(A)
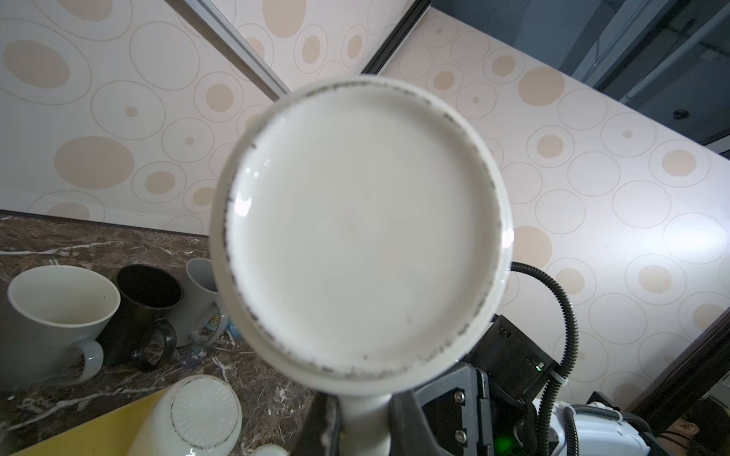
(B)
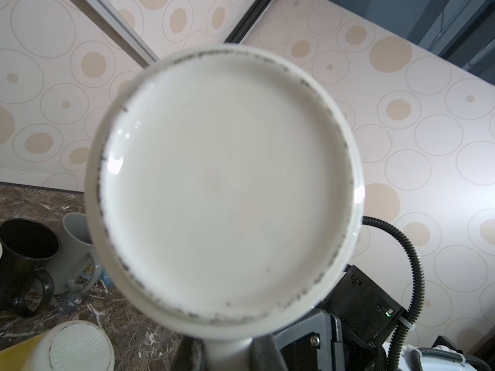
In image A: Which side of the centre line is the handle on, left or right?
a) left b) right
a)
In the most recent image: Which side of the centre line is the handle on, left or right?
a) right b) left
b)
